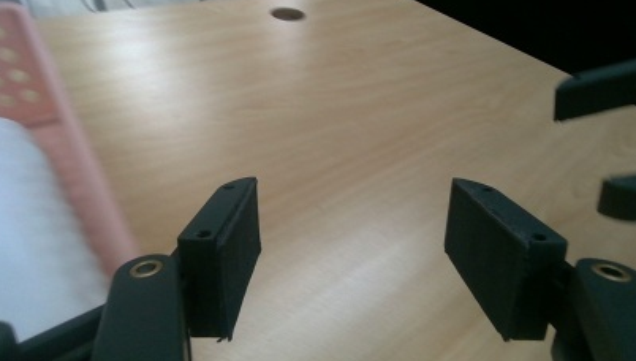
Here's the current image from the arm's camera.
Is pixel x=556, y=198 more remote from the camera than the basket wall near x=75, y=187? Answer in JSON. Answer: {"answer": true}
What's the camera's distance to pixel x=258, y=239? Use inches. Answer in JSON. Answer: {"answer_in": 4.0}
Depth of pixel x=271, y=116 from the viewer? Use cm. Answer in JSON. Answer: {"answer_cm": 31.3}
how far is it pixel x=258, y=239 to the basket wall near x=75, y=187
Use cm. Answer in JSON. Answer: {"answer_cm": 19.5}
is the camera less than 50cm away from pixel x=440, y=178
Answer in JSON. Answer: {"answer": true}
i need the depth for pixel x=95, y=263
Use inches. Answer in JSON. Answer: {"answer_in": 6.8}
